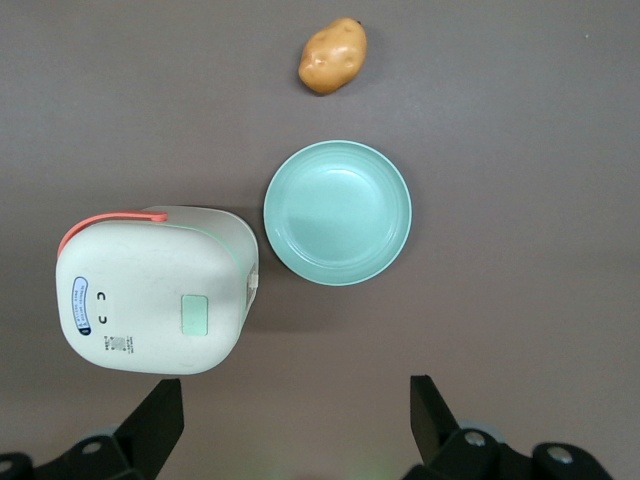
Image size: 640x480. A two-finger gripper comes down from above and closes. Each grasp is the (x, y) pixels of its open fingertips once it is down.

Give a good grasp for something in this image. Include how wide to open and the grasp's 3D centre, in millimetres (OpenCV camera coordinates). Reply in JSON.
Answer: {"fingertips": [[315, 26], [350, 91]], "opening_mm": 87, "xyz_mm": [11, -224, 475]}

